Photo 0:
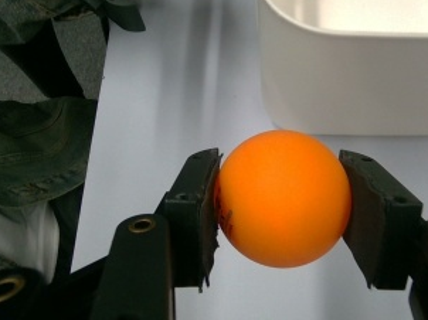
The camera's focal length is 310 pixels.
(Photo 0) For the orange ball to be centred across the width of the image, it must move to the left.
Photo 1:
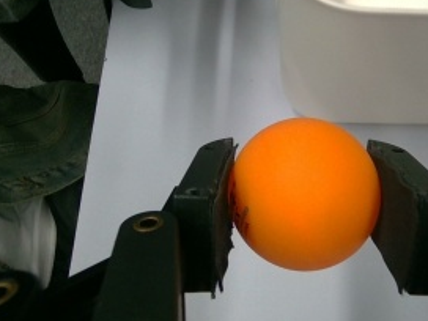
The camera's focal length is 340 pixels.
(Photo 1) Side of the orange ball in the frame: right.
